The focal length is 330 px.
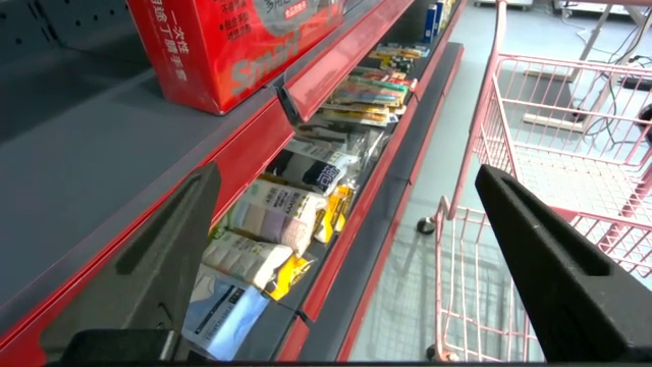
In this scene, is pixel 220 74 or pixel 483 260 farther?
pixel 483 260

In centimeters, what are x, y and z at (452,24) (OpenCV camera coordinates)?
(61.3, -80.0, 159.6)

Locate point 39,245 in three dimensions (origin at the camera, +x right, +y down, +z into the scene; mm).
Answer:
(-158, 29, 187)

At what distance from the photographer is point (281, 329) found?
0.570 meters

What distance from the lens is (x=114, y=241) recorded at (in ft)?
0.612

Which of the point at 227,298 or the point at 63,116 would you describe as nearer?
the point at 63,116

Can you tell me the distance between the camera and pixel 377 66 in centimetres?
128.2

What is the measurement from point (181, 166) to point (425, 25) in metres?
1.437

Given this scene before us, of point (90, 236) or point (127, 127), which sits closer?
point (90, 236)

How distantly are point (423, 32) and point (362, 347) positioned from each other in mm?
1241

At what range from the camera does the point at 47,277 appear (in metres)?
0.169

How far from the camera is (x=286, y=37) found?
0.306 metres

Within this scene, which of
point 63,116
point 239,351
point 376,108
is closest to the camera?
point 63,116

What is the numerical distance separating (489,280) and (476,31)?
231.0 cm

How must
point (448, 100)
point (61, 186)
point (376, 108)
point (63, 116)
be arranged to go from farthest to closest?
point (448, 100), point (376, 108), point (63, 116), point (61, 186)

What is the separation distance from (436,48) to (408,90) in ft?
1.193

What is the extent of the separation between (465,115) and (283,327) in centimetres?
169.9

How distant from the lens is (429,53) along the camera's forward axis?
134.6 cm

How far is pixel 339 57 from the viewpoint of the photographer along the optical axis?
1.257 feet

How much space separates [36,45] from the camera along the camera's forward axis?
1.337ft

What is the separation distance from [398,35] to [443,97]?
51.6 centimetres

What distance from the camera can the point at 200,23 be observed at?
0.719 feet

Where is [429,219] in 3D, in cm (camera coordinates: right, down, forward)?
(40.1, 10.4, 129.0)
